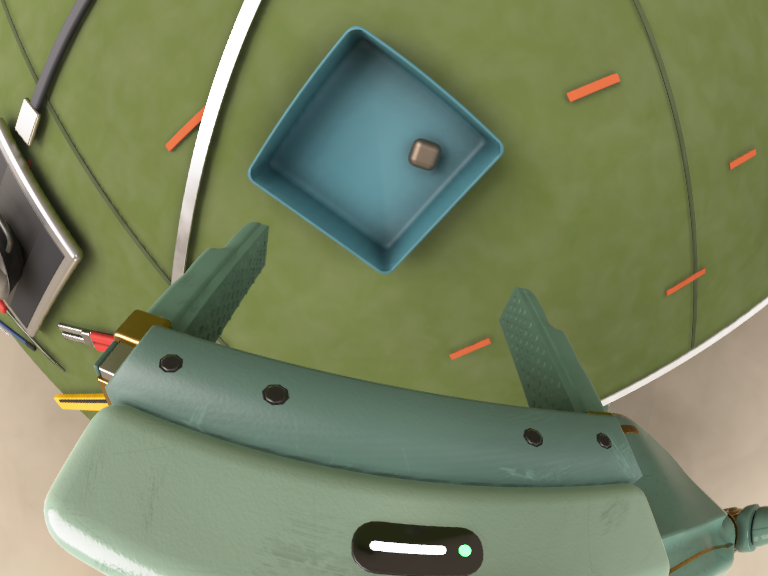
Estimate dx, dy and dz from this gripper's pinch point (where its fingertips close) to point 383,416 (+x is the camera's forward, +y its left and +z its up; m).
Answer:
(-0.093, 0.003, -0.028)

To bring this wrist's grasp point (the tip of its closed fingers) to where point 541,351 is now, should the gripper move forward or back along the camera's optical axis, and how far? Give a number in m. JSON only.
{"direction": "back", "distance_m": 0.035}

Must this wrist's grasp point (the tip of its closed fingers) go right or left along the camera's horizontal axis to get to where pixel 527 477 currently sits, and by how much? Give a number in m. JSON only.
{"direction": "right", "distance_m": 0.023}

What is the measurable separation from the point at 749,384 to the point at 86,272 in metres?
2.137

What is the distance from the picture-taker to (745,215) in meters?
0.314

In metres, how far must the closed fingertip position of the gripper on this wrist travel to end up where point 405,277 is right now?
0.240

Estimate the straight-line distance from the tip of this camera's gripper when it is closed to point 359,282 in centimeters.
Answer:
24.6

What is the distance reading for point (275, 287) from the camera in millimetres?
404

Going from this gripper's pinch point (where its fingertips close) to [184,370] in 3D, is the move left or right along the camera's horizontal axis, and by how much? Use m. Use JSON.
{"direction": "left", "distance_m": 0.039}

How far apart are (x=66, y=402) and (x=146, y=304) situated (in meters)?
0.501

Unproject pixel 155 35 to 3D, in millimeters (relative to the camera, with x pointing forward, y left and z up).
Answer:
(248, 239, 265)

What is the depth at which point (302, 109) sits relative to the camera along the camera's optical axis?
0.291m

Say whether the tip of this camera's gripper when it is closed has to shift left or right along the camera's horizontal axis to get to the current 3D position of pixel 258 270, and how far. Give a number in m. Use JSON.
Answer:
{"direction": "left", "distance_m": 0.055}

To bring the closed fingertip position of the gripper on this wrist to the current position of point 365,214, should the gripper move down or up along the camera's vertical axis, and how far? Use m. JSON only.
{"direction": "up", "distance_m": 0.069}

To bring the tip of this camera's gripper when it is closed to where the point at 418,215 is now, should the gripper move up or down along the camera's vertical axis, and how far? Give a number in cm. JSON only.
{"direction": "up", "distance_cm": 6.7}

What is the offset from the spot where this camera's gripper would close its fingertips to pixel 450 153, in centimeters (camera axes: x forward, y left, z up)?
(16.3, -6.0, 12.2)

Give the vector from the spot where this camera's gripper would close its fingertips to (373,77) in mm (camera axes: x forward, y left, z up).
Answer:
(128, 13, 185)

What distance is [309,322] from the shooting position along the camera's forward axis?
16.87 inches

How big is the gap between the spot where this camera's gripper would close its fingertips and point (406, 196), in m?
0.207

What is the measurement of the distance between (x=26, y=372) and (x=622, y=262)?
7.669ft
